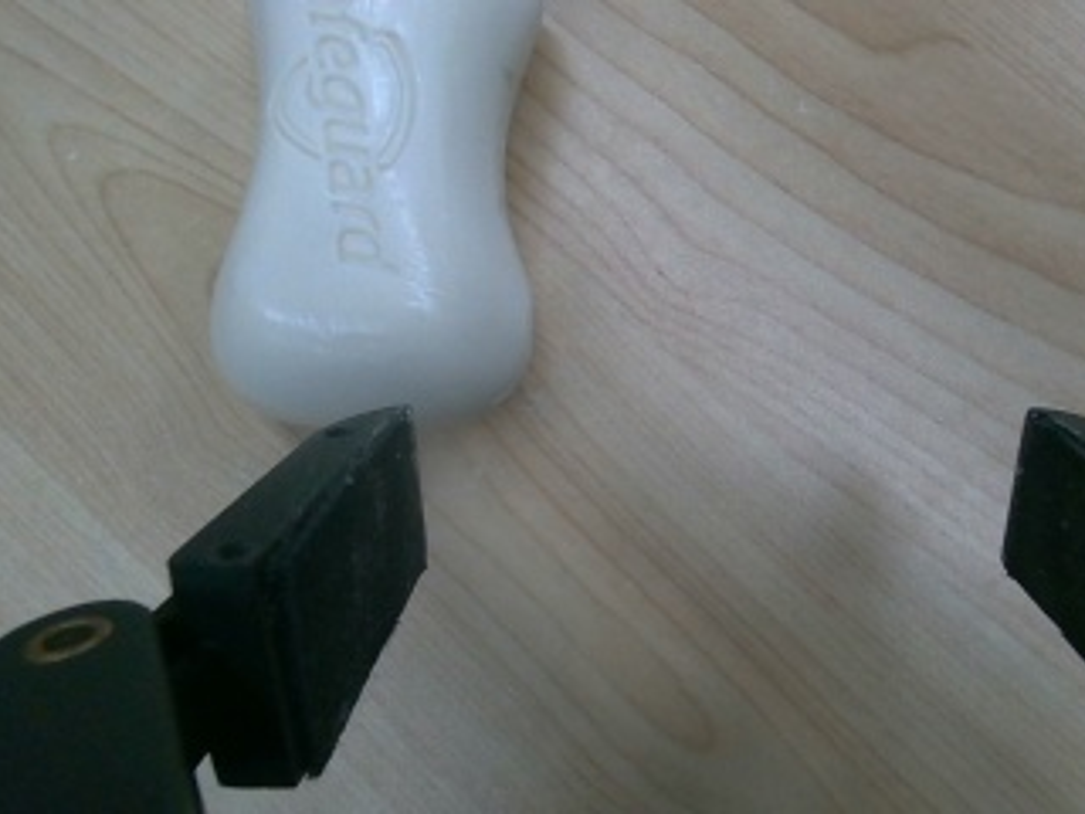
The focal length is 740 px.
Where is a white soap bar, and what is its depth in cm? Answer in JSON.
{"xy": [371, 293], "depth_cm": 10.8}
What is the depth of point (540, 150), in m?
0.14
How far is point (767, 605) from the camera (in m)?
0.13
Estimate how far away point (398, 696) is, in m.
0.13
